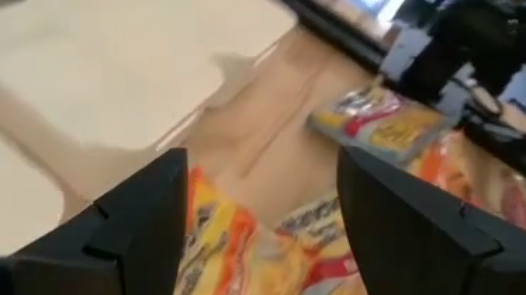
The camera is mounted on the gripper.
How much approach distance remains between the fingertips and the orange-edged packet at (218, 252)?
About 153mm along the axis.
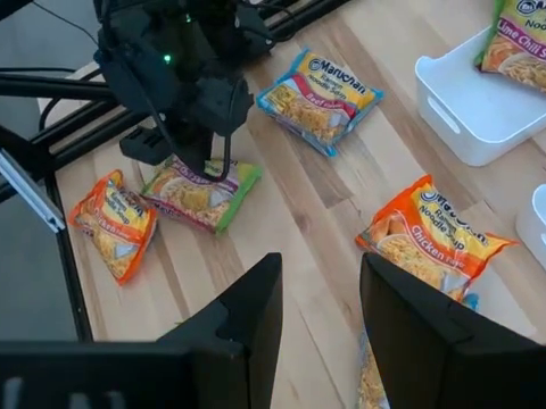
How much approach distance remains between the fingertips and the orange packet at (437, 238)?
About 265mm along the axis.
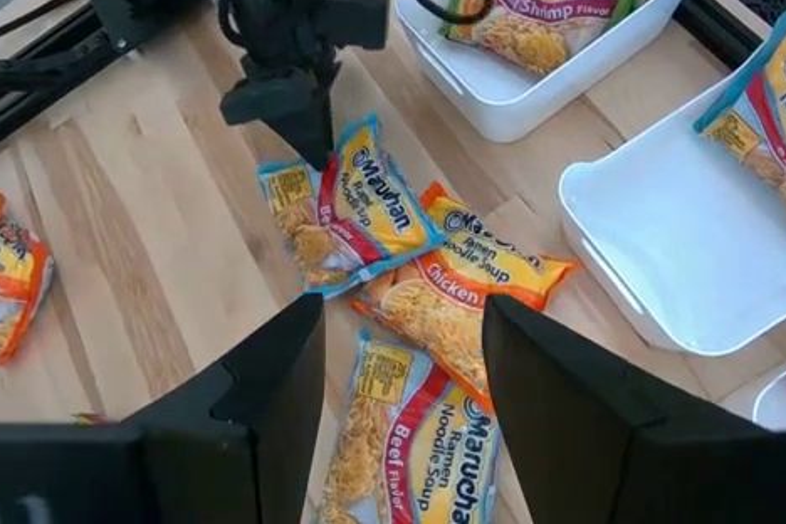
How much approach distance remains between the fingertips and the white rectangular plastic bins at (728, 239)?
About 257mm along the axis.
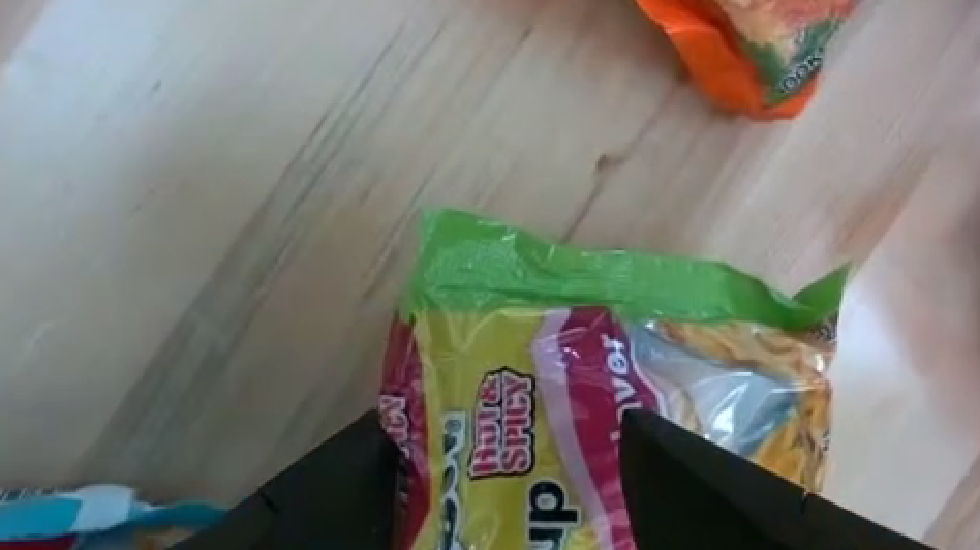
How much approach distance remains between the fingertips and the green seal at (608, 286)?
About 24mm along the axis.
